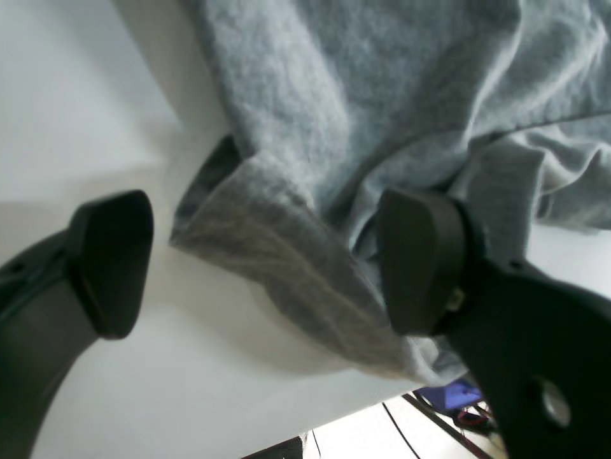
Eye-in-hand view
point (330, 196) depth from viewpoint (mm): 146
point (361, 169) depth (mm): 152
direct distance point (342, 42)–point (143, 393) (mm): 173
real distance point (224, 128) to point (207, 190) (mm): 26
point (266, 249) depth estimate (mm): 135
